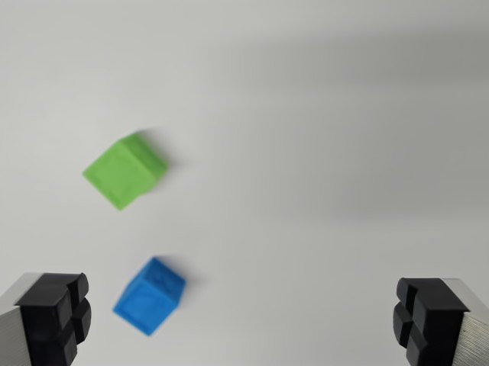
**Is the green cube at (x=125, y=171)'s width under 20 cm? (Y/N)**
Y.

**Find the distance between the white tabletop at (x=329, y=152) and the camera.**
44.1 cm.

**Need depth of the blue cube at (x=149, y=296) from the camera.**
43.3 cm.

